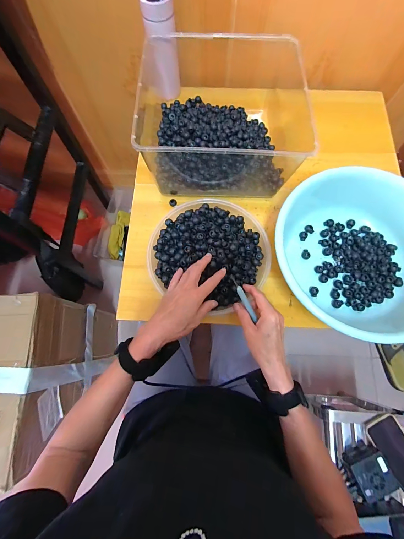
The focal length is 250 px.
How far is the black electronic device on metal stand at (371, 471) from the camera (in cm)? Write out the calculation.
Edges: (350, 445), (381, 500)
Real size ≈ 13.9 cm
Size in pixels = √((381 − 350)² + (500 − 445)²) = 63 px
Depth = focal length × real size ÷ size in pixels = 250 × 13.9 ÷ 63 = 55.2 cm
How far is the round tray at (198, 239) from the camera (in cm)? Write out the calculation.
Edges: (147, 257), (271, 257)
Real size ≈ 23.5 cm
Size in pixels = 271 − 147 = 124 px
Depth = focal length × real size ÷ size in pixels = 250 × 23.5 ÷ 124 = 47.4 cm
